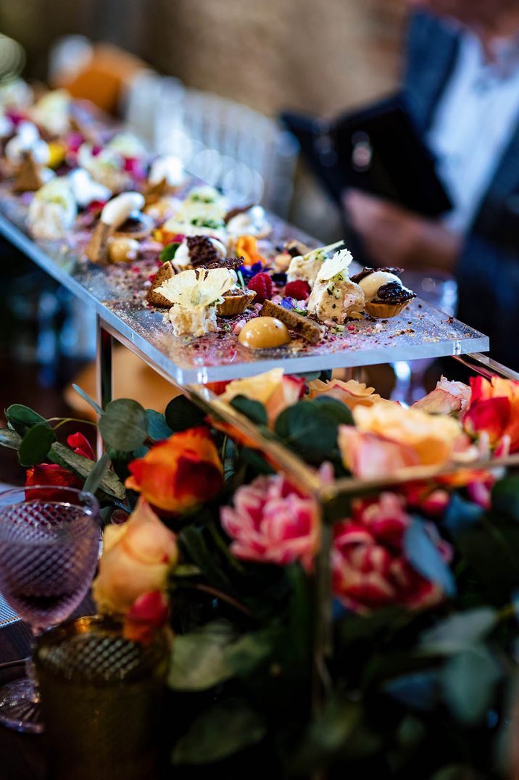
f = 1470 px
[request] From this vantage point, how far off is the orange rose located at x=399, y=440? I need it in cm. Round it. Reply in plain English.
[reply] The orange rose located at x=399, y=440 sits 104 cm from the camera.
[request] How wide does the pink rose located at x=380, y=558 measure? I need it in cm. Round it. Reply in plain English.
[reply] The pink rose located at x=380, y=558 has a width of 8 cm.
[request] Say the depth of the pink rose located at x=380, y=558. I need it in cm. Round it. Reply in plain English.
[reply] From where the picture was taken, the pink rose located at x=380, y=558 is about 100 cm away.
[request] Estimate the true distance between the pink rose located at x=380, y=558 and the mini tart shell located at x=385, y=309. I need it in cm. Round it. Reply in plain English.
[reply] The mini tart shell located at x=385, y=309 lies at a distance from the pink rose located at x=380, y=558 of about 45 cm.
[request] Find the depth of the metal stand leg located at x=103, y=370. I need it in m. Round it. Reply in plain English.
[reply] The estimated depth of the metal stand leg located at x=103, y=370 from the camera is 1.55 m.
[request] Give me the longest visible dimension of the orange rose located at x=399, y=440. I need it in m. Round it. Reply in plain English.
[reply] The actual length of the orange rose located at x=399, y=440 is close to 0.09 m.
